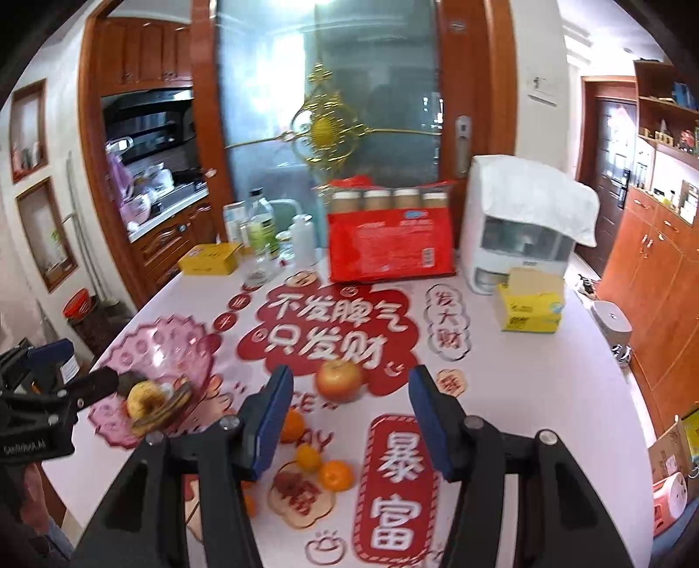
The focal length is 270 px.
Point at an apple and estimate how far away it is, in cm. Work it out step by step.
Pixel: (338, 379)
Edges: (318, 370), (359, 390)
Size in pixels = √((359 - 318)² + (390 - 370)²) = 46 px
Real size ≈ 6.1 cm
Distance from the camera = focal length · real size / size in pixels = 270 · 6.1 / 46 = 35.8 cm
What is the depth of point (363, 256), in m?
0.558
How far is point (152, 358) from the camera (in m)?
0.400
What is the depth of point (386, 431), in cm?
32.7
